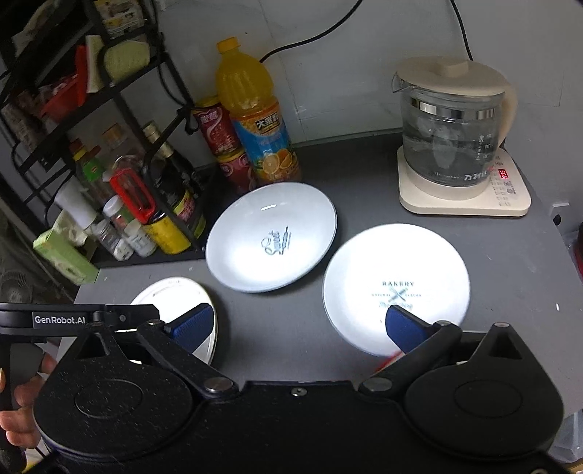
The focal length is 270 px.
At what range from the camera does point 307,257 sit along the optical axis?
371mm

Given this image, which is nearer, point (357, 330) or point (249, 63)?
point (357, 330)

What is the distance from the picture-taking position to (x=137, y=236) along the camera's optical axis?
0.448 meters

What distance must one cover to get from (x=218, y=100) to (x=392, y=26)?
30.6 cm

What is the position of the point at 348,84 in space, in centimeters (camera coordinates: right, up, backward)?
(8.3, 26.6, -39.8)

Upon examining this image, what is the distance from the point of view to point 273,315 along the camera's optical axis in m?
0.348

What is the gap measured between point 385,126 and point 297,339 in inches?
15.63

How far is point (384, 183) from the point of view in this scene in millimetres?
440

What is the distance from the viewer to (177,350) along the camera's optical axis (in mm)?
69

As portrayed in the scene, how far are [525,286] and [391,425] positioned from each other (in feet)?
1.175

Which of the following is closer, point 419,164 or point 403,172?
point 419,164

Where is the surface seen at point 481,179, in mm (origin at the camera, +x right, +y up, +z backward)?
(256, 87, -311)

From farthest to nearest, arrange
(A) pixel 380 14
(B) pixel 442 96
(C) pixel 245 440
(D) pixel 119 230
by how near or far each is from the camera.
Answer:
1. (D) pixel 119 230
2. (A) pixel 380 14
3. (B) pixel 442 96
4. (C) pixel 245 440

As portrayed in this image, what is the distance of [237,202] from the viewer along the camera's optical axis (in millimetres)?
453

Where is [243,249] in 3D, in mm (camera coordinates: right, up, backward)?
(-87, -13, -423)

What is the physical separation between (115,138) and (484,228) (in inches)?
21.85

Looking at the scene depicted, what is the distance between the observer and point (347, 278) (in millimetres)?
333

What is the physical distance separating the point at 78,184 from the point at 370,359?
1.992 feet

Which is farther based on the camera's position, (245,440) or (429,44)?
(429,44)

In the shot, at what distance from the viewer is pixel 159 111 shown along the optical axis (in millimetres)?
433

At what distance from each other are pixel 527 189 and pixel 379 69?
330 millimetres

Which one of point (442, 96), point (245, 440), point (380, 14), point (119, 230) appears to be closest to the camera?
point (245, 440)

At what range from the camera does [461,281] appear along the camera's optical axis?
27.1 centimetres
